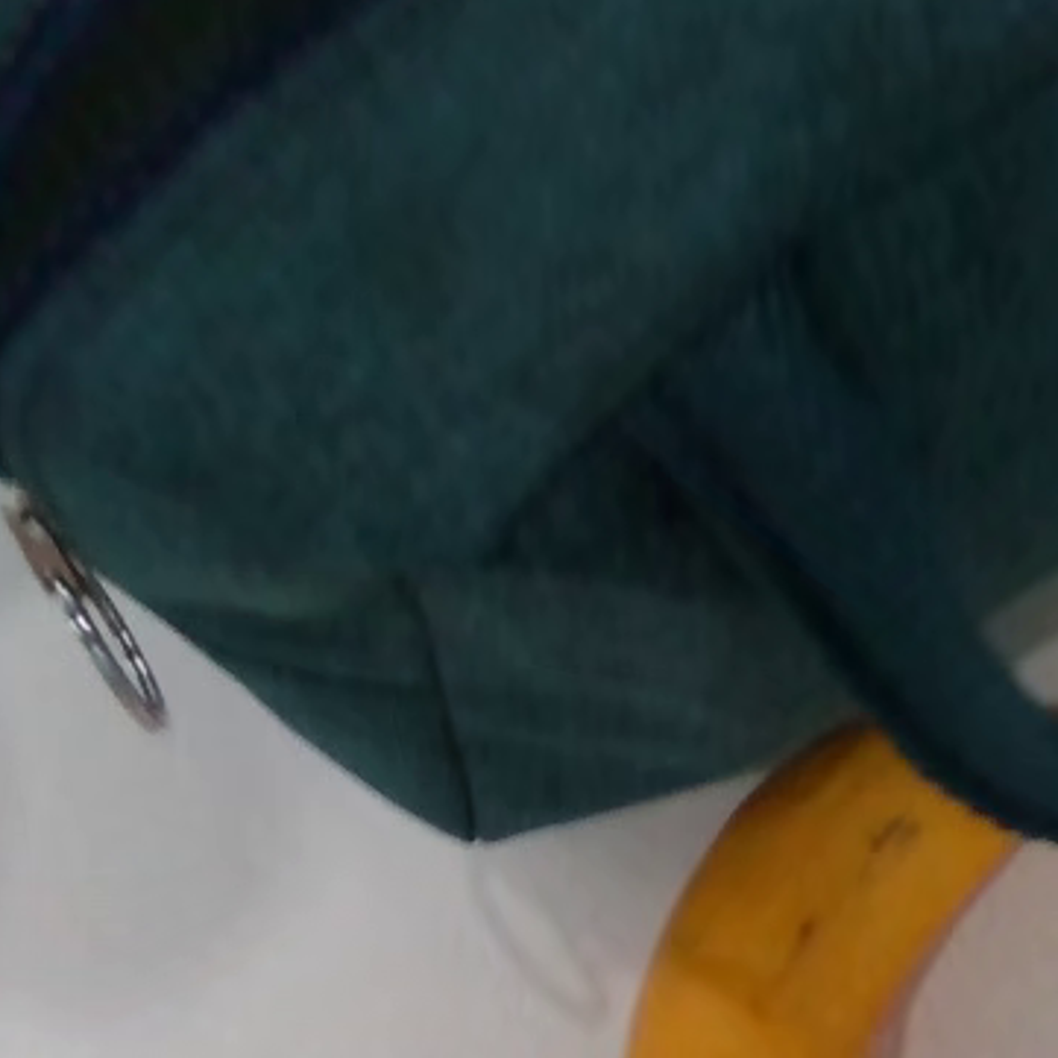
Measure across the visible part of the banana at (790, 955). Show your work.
Actual size ≈ 3.7 cm
Edges: (684, 895), (895, 1016)
Size in the image = sqrt((895 - 684)^2 + (1016 - 895)^2) = 243 px
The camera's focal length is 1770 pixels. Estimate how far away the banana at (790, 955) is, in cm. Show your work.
Depth = focal length * actual size / size in the image = 1770 * 3.7 / 243 = 27.0 cm
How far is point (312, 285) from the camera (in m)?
0.159
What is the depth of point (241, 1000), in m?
0.311
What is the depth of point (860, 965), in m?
0.265
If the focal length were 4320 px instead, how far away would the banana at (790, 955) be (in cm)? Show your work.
Depth = focal length * actual size / size in the image = 4320 * 3.7 / 243 = 65.8 cm
